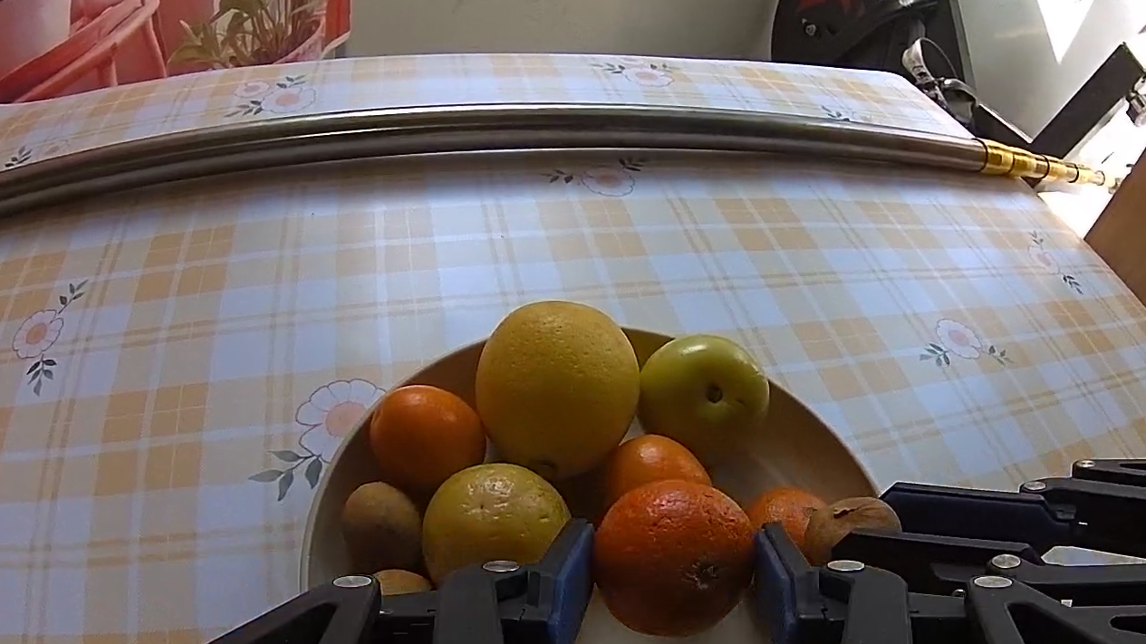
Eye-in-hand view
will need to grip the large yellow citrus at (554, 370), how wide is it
5.3 cm
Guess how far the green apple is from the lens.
22.9 cm
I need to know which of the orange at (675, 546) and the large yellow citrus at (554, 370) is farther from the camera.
The large yellow citrus
